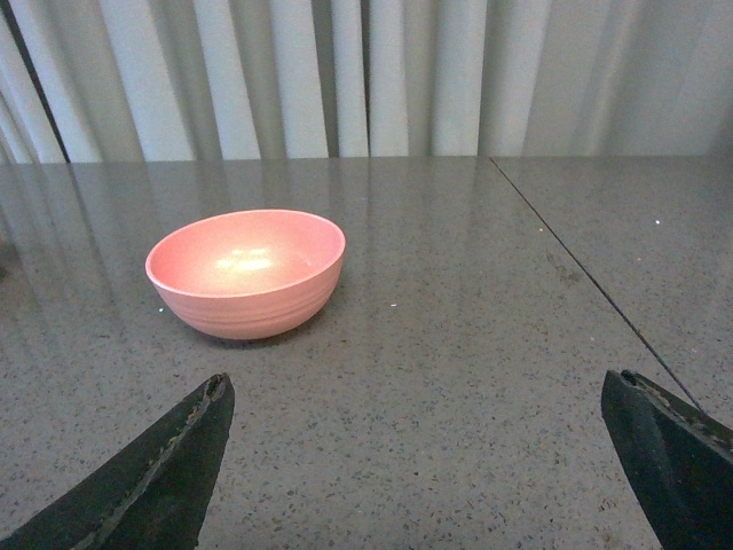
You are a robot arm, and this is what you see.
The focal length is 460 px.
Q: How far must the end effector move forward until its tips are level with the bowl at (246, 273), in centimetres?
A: Roughly 25.1 centimetres
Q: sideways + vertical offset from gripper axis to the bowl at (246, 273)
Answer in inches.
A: Left 4.2 inches / down 4.4 inches
